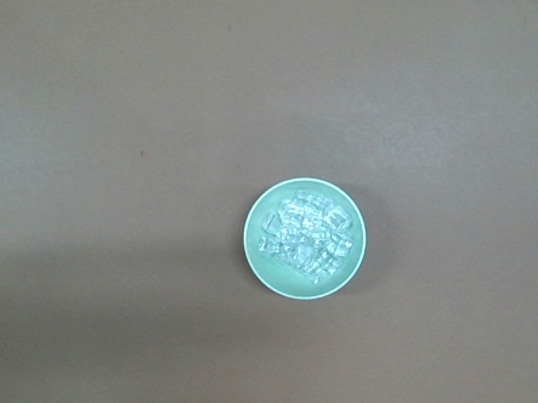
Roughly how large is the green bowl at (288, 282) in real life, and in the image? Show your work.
Actual size ≈ 13.8 cm
Opposite edges: (305, 177), (305, 299)
Size in pixels = 299 − 177 = 122 px
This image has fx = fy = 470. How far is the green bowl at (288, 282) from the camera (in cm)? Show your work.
Distance from the camera = focal length × actual size ÷ size in pixels = 470 × 13.8 ÷ 122 = 53.2 cm
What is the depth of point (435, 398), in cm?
60.5
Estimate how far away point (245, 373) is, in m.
0.600
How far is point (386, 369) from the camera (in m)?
0.598
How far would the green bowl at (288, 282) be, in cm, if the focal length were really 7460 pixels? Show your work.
Distance from the camera = focal length × actual size ÷ size in pixels = 7460 × 13.8 ÷ 122 = 843.8 cm
